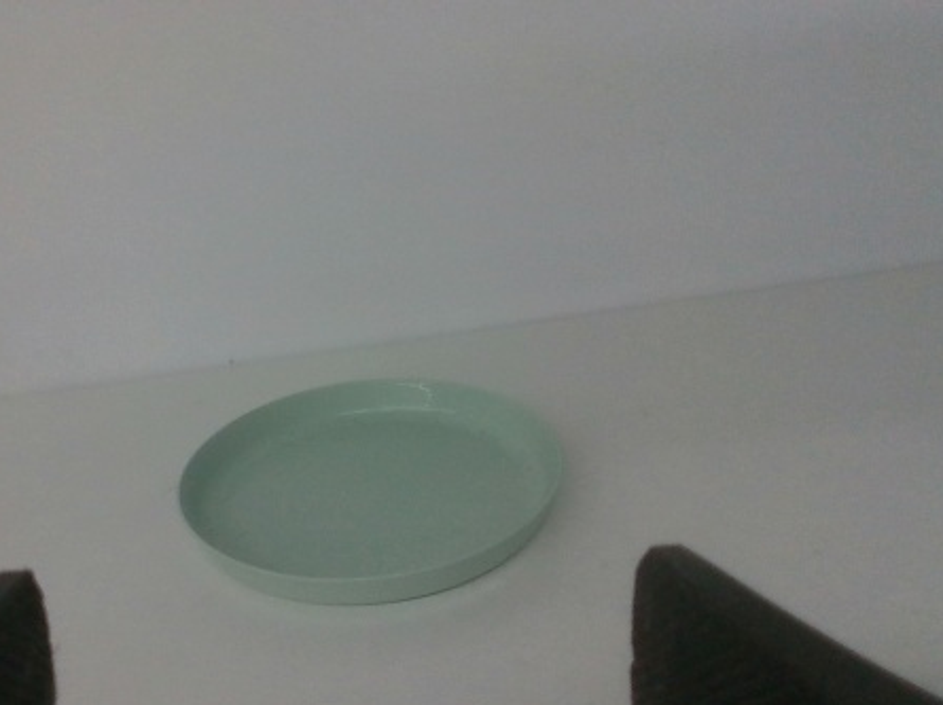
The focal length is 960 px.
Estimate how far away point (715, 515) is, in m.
0.412
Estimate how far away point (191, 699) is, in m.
0.352
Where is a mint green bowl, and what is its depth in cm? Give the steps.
Position in the image: (365, 494)
Endpoints: (181, 492), (554, 492)
Size in the image = 554 - 181 = 373 px
True size ~ 17.7 cm
Distance from the camera = focal length * true size / size in the image = 960 * 17.7 / 373 = 45.6 cm
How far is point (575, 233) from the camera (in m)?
0.608
